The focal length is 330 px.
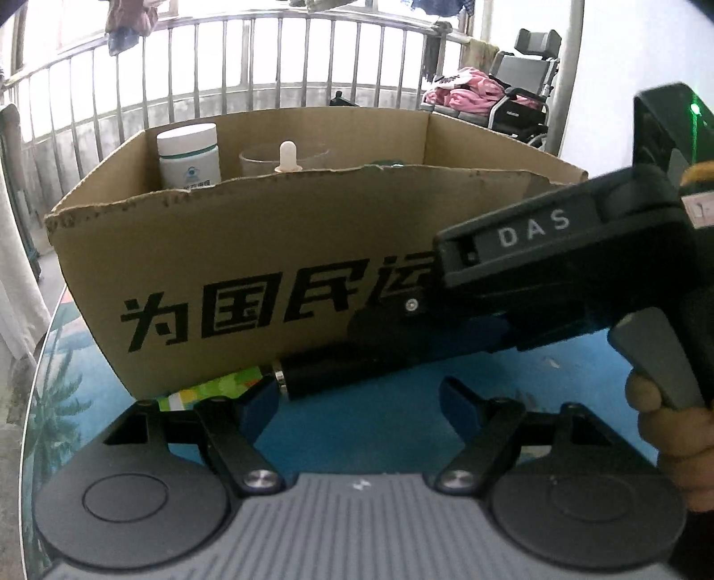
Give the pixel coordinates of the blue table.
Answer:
(558,375)

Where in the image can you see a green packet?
(214, 391)

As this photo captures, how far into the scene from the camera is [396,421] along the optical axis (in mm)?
166

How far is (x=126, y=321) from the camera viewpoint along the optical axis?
0.12 m

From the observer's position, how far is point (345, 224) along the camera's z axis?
0.13m

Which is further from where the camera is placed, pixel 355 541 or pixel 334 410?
pixel 334 410

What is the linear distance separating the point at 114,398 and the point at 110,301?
84mm

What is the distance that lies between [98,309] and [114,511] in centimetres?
10.6

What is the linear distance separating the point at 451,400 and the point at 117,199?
0.22 metres

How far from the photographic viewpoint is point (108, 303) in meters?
0.11

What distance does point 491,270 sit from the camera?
0.274 ft

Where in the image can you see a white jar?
(190, 154)

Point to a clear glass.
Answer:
[268, 161]

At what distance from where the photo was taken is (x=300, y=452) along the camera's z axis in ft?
0.49

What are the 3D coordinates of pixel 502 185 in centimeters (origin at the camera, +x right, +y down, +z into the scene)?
(7.1, -5.9, 14.8)

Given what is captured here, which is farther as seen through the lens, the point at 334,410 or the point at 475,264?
the point at 334,410

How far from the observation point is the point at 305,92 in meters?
1.62

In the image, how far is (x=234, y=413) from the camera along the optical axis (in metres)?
0.10

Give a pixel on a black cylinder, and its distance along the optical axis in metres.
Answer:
(339, 373), 0.172 metres

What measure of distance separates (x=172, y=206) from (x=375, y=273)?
0.10 meters

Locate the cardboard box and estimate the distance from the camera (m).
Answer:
(250, 250), 0.125 m

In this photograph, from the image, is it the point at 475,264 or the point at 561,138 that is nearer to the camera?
the point at 475,264

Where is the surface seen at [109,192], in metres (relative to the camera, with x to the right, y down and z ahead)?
(-0.151, -0.067, 0.150)
